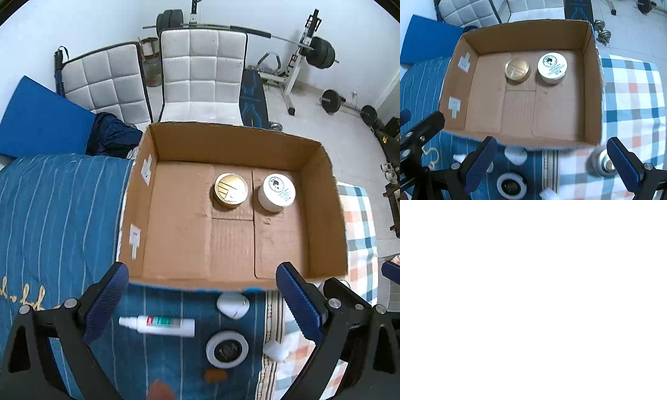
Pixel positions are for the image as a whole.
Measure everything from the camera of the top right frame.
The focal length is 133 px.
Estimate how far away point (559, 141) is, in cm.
27.0
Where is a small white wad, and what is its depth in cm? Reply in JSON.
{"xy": [550, 194], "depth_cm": 24.7}
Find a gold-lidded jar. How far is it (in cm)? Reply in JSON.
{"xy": [517, 70], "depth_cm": 31.6}
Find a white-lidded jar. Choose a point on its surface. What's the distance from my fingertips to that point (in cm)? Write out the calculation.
Where the fingertips would meet: pixel (552, 136), depth: about 12.9 cm
White-lidded jar: pixel (552, 67), depth: about 29.4 cm
Ahead = object depth - fingertip depth = 29.4 - 12.9 = 16.5 cm
Right of the fingertips: about 0.0 cm
Down from the fingertips: about -11.0 cm
Straight-line distance = sqrt(ahead^2 + right^2 + down^2) = sqrt(16.5^2 + 0.0^2 + (-11.0)^2) = 19.8 cm
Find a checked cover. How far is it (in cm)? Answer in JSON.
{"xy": [634, 100], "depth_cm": 30.7}
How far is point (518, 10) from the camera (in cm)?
80.3
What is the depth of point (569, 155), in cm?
28.9
